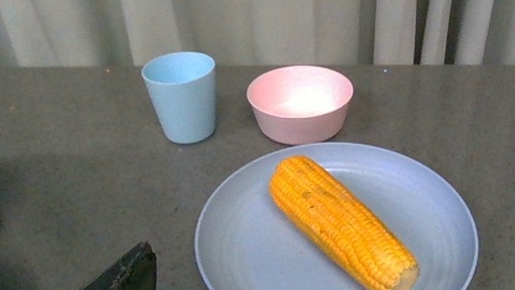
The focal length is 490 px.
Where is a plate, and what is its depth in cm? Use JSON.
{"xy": [263, 270], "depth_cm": 38.6}
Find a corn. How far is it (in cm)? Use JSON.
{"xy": [321, 206], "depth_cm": 38.6}
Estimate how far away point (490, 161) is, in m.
0.516
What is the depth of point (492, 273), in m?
0.388
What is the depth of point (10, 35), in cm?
69.8
